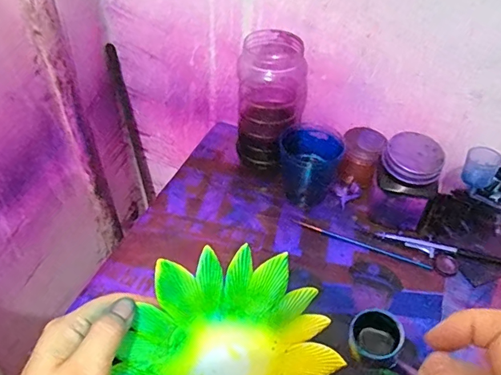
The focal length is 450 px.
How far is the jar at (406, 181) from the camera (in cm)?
51.9
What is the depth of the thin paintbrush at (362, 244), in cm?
52.2
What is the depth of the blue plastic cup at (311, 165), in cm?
55.6
